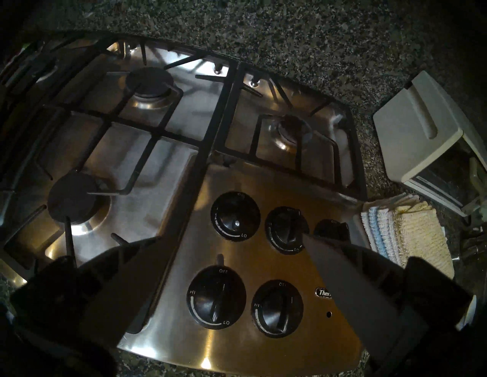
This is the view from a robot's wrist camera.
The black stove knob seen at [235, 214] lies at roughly 23.7 cm from the camera.
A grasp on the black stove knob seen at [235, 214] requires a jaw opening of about 6.5 cm.
